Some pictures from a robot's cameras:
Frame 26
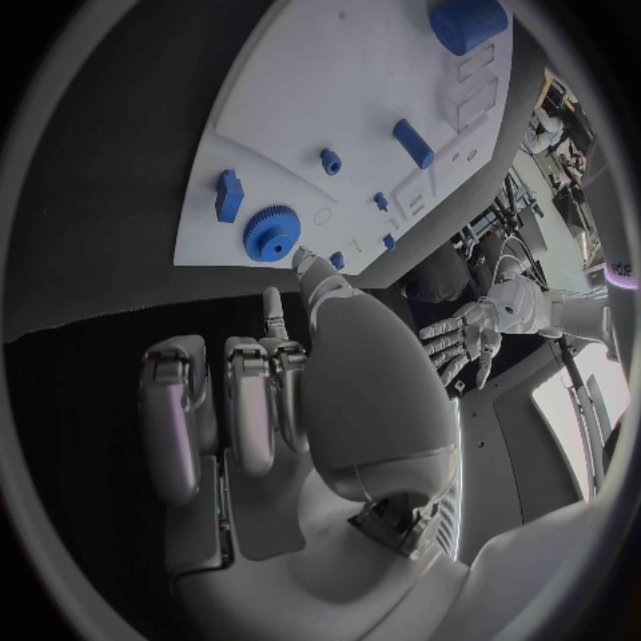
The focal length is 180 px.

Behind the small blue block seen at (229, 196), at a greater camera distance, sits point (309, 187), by 0.052 m.
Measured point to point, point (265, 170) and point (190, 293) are 0.137 m apart.
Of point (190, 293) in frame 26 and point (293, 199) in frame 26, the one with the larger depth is point (190, 293) in frame 26.
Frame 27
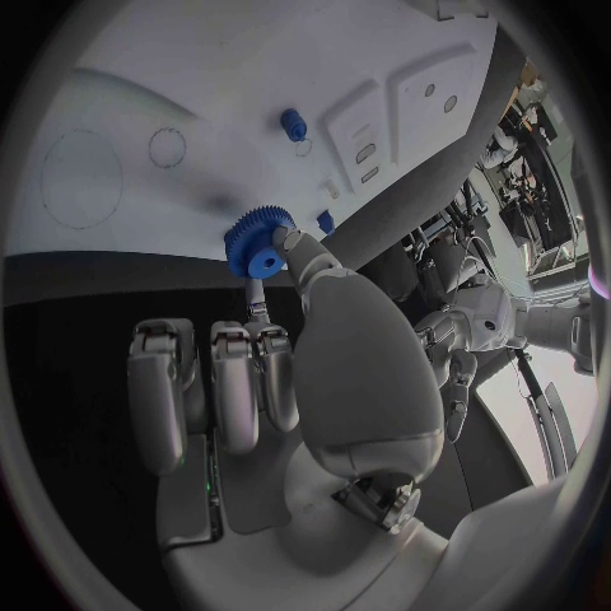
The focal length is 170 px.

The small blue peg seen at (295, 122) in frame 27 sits 0.083 m from the camera.
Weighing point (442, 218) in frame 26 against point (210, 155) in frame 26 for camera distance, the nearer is point (210, 155) in frame 26.
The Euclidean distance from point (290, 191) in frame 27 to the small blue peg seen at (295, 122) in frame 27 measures 0.069 m.
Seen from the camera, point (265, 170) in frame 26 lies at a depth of 0.112 m.
